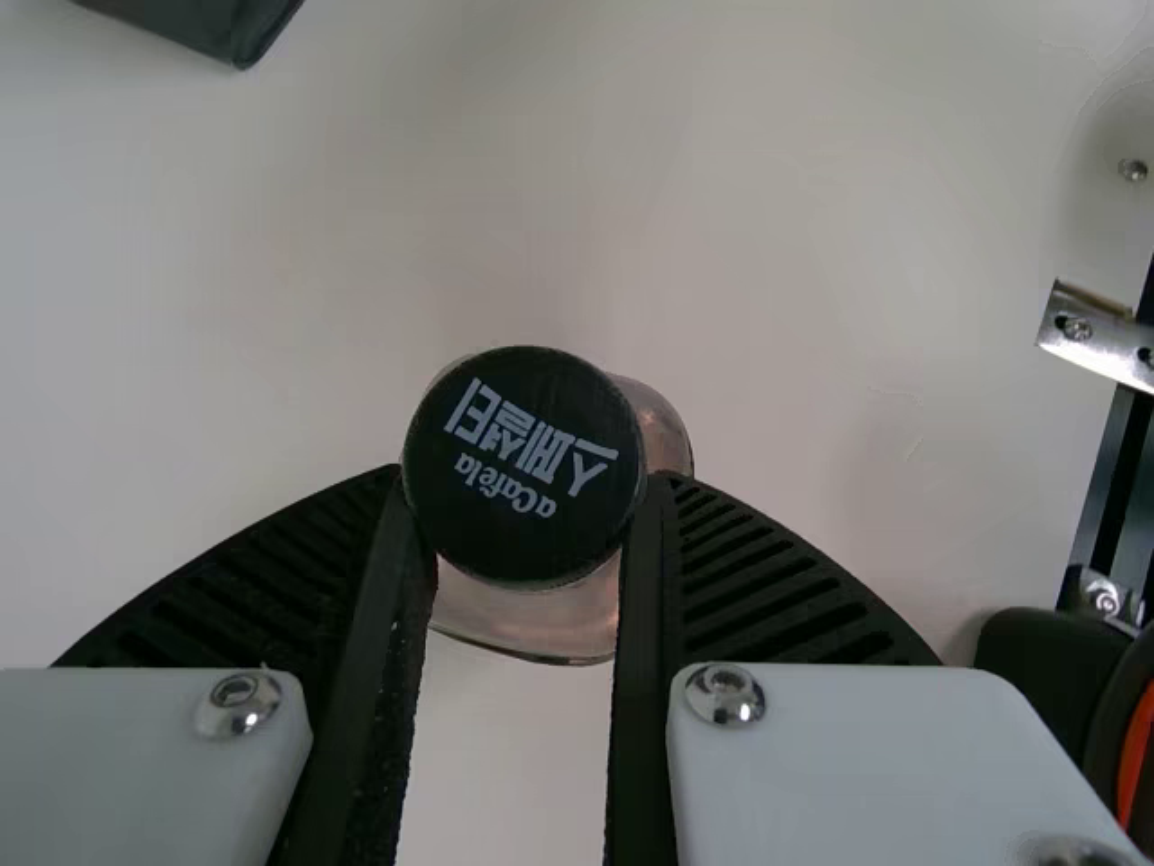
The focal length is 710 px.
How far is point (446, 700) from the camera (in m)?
0.283
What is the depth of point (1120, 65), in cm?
37.3
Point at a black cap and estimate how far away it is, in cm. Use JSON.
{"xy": [523, 464], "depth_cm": 10.9}
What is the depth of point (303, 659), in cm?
8.1
